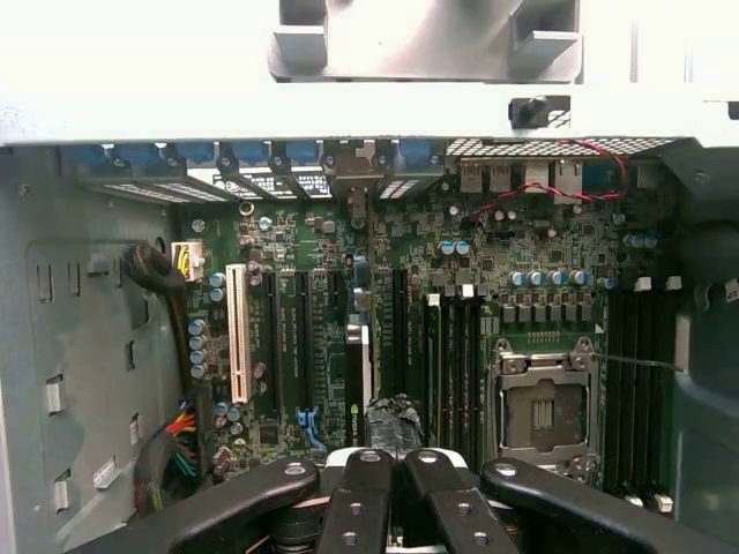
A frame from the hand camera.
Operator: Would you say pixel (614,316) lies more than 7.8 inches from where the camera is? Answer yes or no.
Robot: yes
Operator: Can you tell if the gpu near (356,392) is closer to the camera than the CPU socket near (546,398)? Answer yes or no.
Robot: yes
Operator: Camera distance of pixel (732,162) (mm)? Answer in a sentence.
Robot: From where the picture was taken, pixel (732,162) is about 210 millimetres away.
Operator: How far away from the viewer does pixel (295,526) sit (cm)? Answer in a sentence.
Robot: In this image, the depth of pixel (295,526) is roughly 9.3 centimetres.
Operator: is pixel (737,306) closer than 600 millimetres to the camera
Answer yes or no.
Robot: yes
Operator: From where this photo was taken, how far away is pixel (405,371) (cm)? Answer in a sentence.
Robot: Relative to the camera, pixel (405,371) sits at a depth of 29.5 centimetres.
